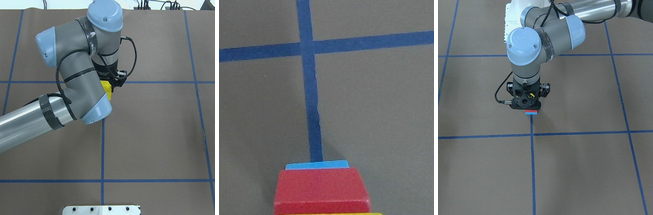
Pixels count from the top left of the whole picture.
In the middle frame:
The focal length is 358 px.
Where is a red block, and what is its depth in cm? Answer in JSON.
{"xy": [321, 191], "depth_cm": 19.6}
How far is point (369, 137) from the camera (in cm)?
28.0
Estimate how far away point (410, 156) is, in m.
0.28
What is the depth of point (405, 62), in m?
0.27
